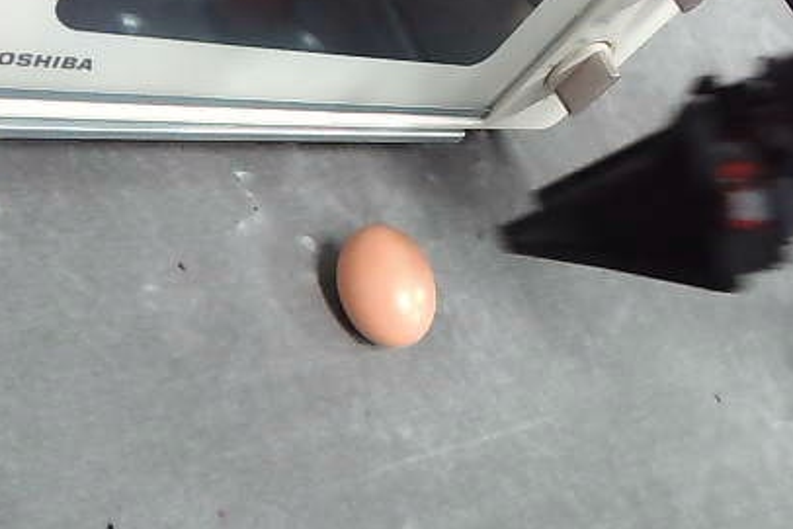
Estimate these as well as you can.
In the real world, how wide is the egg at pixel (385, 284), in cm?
That'd be about 4.5 centimeters.
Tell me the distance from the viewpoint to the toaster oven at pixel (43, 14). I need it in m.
Close to 0.294 meters.
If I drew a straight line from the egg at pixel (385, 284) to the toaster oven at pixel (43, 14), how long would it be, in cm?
17.7 centimeters
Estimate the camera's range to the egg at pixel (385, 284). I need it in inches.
About 15.5 inches from the camera.
